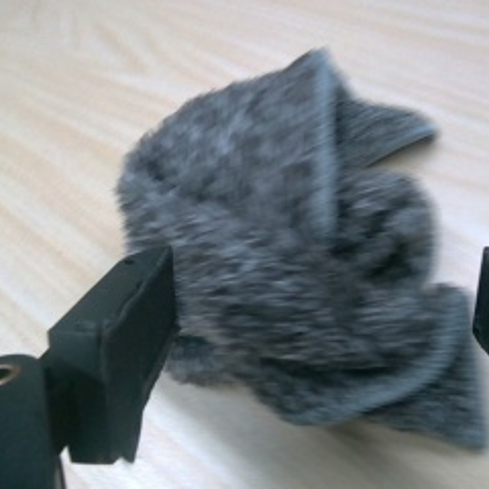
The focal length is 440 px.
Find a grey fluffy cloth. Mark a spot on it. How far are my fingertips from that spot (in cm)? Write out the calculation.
Where the fingertips would meet: at (321, 270), depth ≈ 11.2 cm
Grey fluffy cloth: at (294, 227), depth ≈ 12.5 cm
Ahead = object depth - fingertip depth = 12.5 - 11.2 = 1.3 cm
Right of the fingertips ≈ -0.7 cm
Down from the fingertips ≈ -1.1 cm
Straight-line distance = √(ahead² + right² + down²) = √(1.3² + (-0.7)² + (-1.1)²) = 1.8 cm
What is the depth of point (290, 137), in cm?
13.3
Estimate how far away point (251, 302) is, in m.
0.118
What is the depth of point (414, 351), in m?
0.129
